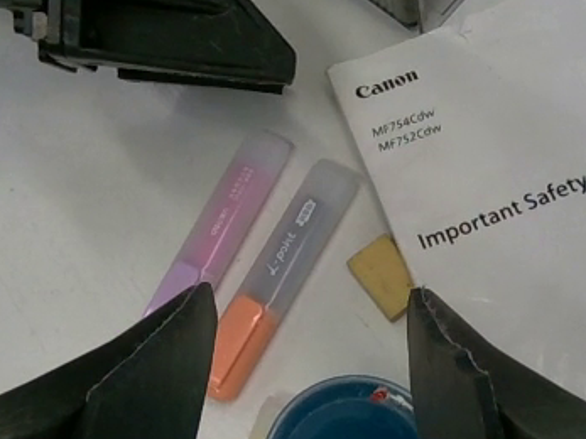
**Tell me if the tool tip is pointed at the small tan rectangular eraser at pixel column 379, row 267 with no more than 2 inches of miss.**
nope

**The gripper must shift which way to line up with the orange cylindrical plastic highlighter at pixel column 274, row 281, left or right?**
left

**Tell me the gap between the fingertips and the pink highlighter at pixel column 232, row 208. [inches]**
around 6.6 inches

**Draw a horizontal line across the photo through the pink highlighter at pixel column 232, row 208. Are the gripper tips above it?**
nope

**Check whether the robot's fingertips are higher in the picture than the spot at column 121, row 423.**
yep

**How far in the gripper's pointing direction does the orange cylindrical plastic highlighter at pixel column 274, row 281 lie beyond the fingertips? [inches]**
around 3.4 inches

